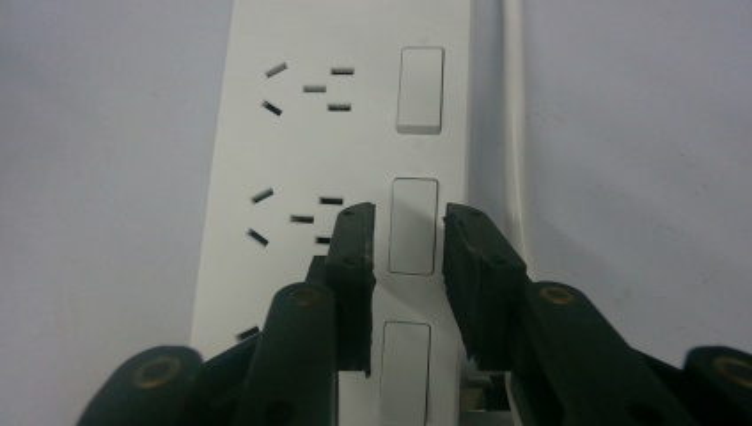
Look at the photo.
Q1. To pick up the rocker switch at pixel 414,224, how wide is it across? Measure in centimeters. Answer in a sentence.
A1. The breadth of the rocker switch at pixel 414,224 is about 1.3 centimeters.

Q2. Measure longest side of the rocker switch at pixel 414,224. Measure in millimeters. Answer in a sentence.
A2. Taking its longest dimension, the rocker switch at pixel 414,224 measures about 29 millimeters.

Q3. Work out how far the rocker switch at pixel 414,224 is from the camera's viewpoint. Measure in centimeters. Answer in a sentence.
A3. The camera is separated from the rocker switch at pixel 414,224 by 11.8 centimeters.

